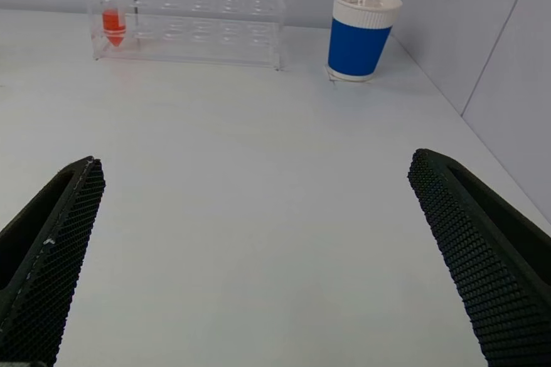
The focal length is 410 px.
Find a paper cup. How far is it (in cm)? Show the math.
Pixel: (363, 22)
Endpoints: (360, 81), (367, 6)
Apparent size = √((367 − 360)² + (81 − 6)²) = 75 px
Physical size ≈ 8.8 cm
Distance from the camera = focal length × physical size / apparent size = 410 × 8.8 / 75 = 48.1 cm
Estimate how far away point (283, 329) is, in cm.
23.4
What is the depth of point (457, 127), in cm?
43.0
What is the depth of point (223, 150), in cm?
37.3
